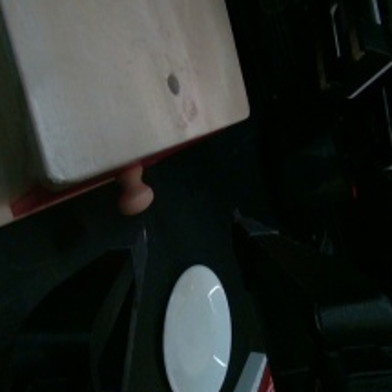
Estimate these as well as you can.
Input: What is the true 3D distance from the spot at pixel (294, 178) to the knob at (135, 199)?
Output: About 0.321 metres
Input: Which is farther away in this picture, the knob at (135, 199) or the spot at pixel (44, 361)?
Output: The knob at (135, 199)
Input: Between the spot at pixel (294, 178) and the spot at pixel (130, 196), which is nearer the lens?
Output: The spot at pixel (130, 196)
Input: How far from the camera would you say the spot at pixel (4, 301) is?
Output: About 0.167 metres
